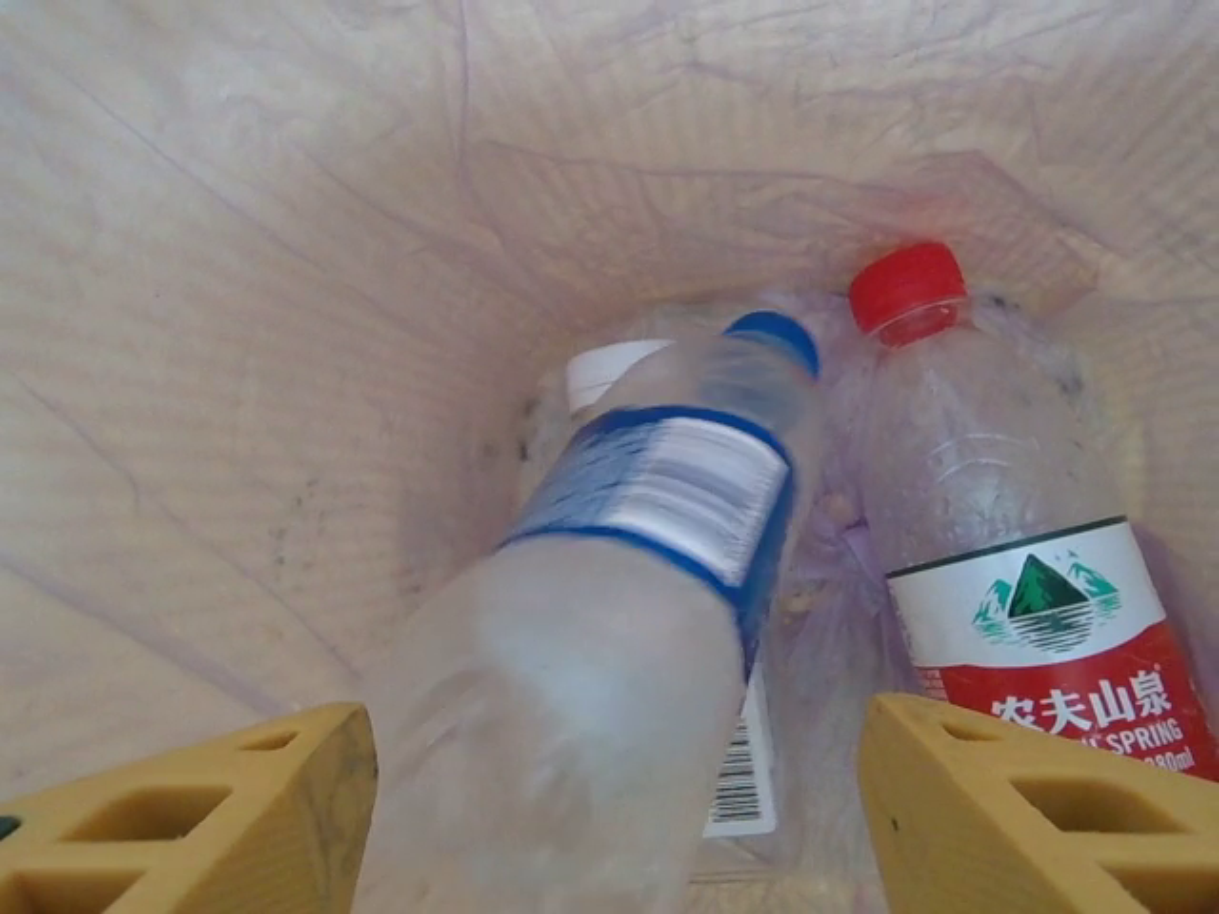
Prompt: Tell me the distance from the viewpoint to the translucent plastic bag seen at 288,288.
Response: 13.4 centimeters

